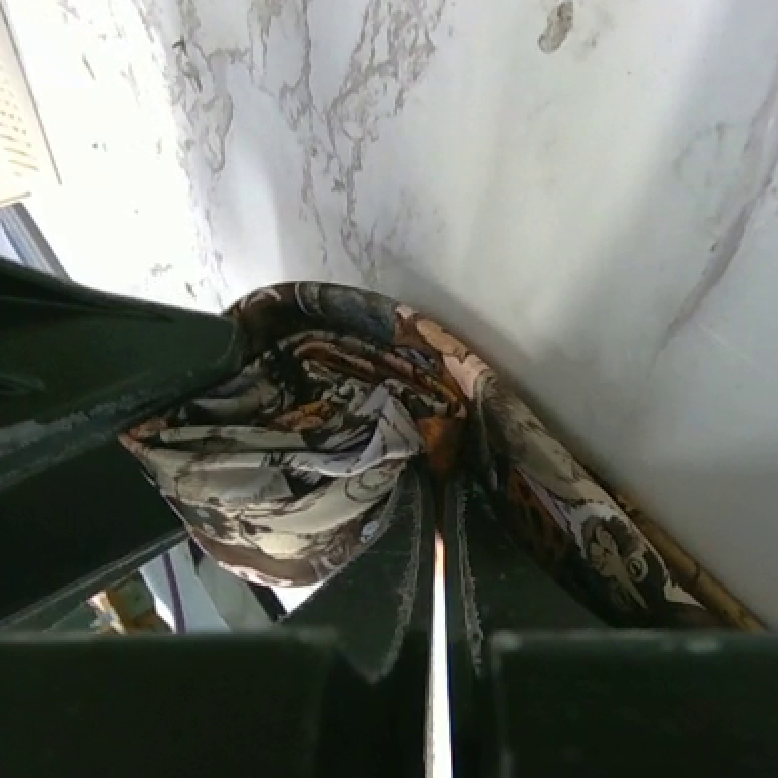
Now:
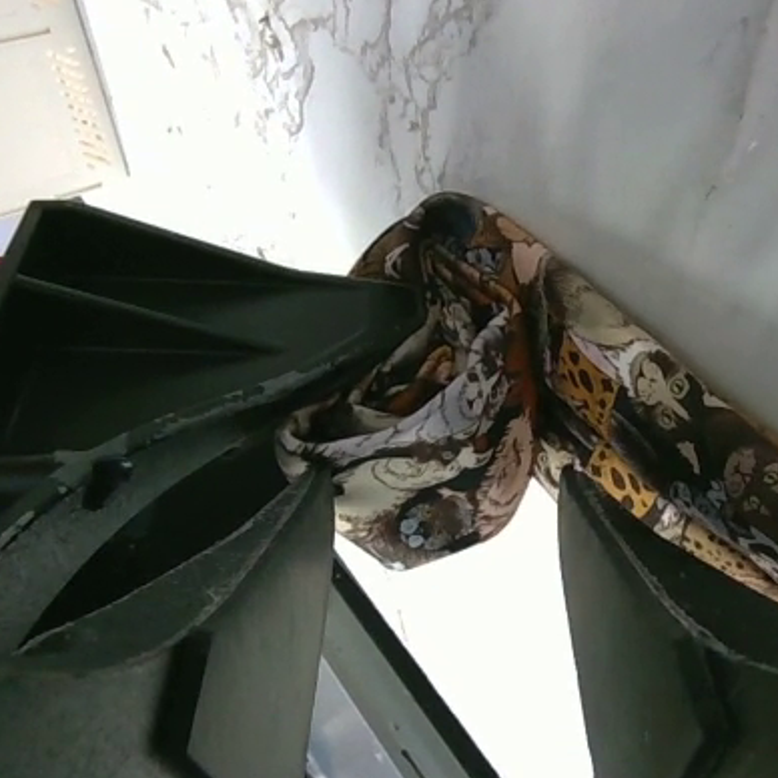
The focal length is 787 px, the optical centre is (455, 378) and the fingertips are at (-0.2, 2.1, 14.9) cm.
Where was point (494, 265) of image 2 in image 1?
[431, 366]
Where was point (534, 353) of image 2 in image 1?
[466, 467]
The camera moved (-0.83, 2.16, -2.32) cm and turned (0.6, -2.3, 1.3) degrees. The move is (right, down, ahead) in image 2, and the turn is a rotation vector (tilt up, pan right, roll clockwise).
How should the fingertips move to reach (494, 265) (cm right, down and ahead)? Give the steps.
In image 1: (431, 366)
Lens distortion: small
Without the rotation = (431, 366) rotated by (-0.6, 2.3, -1.3) degrees = (462, 374)
Shift in y = 374 - 265 = 109 px
Pixels from centre = 374 - 378 = -4 px
Depth = (focal length * move down - pixels from centre * move ahead) / shift = (787 * 2.16 - (-4) * (-2.32)) / 109 = (1699.92 - 9.28) / 109 = 1690.64 / 109 = 15.5 cm
Right of the camera = (x - centre x) * depth / focal length = (494 - 455) * 15.5 / 787 = 0.8 cm
Down from the camera = (y - centre y) * depth / focal length = (265 - 378) * 15.5 / 787 = -2.2 cm
Offset = (right, down, depth) - fingertips = (0.8, -2.2, 15.5) - (-0.2, 2.1, 14.9) = (1.0, -4.3, 0.6) cm
Between the fingers? no
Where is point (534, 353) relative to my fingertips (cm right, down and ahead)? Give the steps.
In image 1: (466, 467)
Lens distortion: small
Without the rotation = (466, 467) rotated by (-0.6, 2.3, -1.3) degrees = (500, 475)
Shift in y = 475 - 353 = 122 px
Pixels from centre = 475 - 378 = 97 px
Depth = (focal length * move down - pixels from centre * move ahead) / shift = (787 * 2.16 - 97 * (-2.32)) / 122 = (1699.92 - (-225.04)) / 122 = 1924.96 / 122 = 15.8 cm
Right of the camera = (x - centre x) * depth / focal length = (534 - 455) * 15.8 / 787 = 1.6 cm
Down from the camera = (y - centre y) * depth / focal length = (353 - 378) * 15.8 / 787 = -0.5 cm
Offset = (right, down, depth) - fingertips = (1.6, -0.5, 15.8) - (-0.2, 2.1, 14.9) = (1.8, -2.6, 0.9) cm
Between the fingers? no
